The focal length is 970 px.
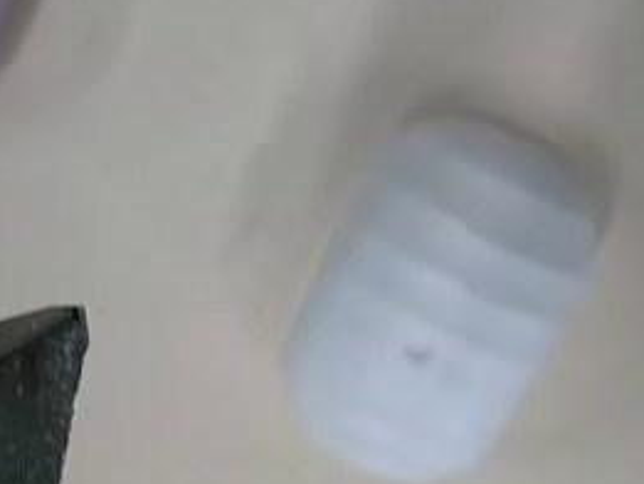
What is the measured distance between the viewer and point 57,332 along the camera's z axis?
0.318ft

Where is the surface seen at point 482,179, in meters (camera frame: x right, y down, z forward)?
(0.025, -0.010, 0.154)

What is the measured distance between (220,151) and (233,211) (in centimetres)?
1.2

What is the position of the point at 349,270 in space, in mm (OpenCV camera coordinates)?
(5, 5, 162)

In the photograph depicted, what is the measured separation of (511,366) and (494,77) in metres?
0.055

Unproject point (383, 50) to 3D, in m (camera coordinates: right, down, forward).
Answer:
(0.012, -0.036, 0.181)

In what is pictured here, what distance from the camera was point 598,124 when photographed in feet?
0.575

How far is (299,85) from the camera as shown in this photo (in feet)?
0.610

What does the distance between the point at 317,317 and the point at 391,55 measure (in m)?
0.052

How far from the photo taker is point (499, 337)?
0.503 ft

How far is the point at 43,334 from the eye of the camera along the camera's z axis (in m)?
0.093

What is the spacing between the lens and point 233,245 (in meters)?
0.195

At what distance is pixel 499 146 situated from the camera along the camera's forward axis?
16.2 centimetres

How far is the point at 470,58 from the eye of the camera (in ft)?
0.585

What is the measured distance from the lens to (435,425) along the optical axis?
6.19 inches

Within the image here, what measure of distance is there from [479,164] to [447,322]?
0.026 metres
